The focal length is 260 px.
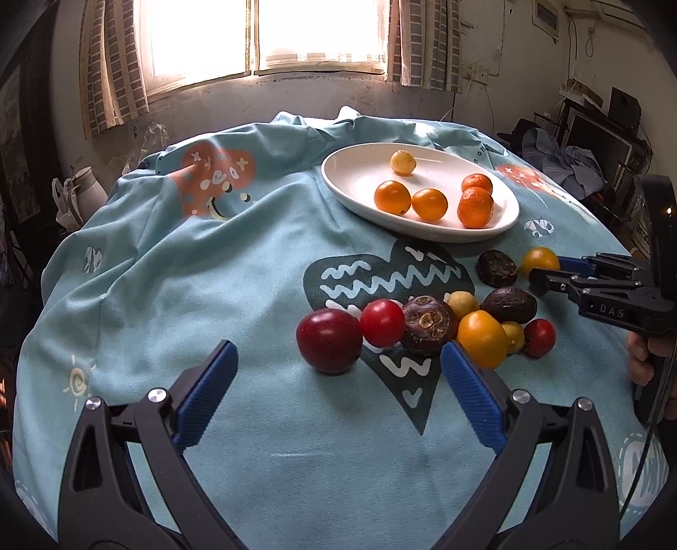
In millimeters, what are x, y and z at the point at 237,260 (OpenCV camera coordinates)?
(-92, -7, 225)

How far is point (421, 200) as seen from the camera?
9.92 inches

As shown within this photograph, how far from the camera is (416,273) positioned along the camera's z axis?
205 millimetres

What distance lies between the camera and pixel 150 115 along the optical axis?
74.4 centimetres

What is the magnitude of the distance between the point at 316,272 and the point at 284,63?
1000 mm

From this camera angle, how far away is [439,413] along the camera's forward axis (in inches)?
5.26

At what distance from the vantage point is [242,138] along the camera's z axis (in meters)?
0.323

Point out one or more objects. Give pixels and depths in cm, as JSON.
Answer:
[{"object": "light blue printed cloth", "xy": [212, 275], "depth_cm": 20.8}, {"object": "dark red plum", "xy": [329, 341], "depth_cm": 14.0}, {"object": "red tomato", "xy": [382, 323], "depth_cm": 15.0}]

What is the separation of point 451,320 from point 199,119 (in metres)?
1.150

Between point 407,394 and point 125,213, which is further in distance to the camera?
point 125,213

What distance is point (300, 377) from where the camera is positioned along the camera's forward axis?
0.496 ft

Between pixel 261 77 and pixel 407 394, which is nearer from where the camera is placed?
pixel 407 394

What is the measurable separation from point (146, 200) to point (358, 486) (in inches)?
13.30

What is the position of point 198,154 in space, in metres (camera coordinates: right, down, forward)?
(-0.191, -0.156, 0.293)

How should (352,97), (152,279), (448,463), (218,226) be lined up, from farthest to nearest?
(352,97) → (218,226) → (152,279) → (448,463)

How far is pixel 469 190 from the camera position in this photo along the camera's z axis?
0.241 meters

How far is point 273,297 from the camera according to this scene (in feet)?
0.620

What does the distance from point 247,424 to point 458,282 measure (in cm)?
19.0
